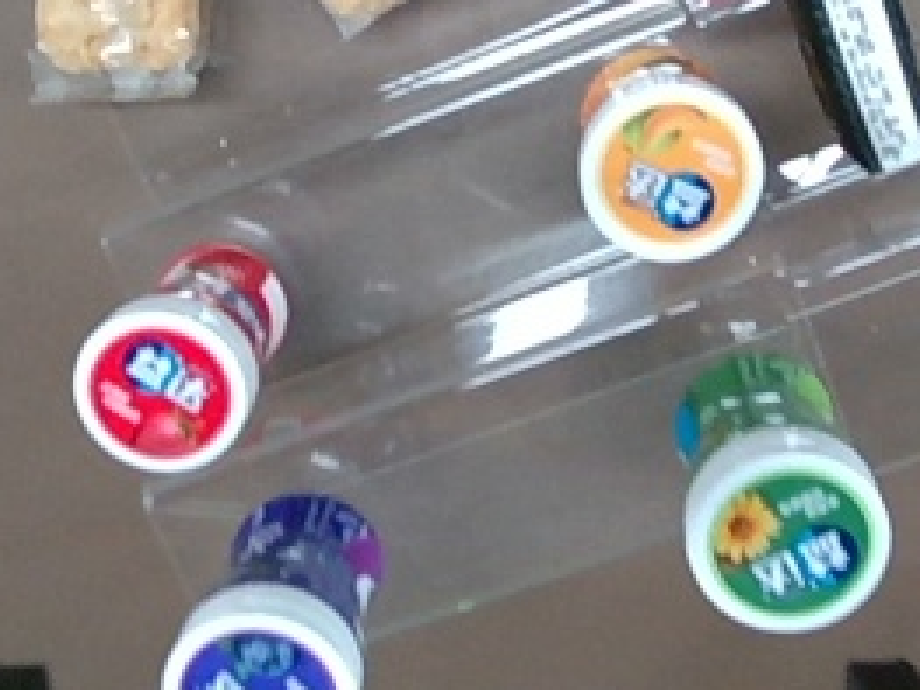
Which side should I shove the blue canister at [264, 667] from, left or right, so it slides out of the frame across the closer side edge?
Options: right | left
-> right
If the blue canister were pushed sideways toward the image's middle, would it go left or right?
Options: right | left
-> right
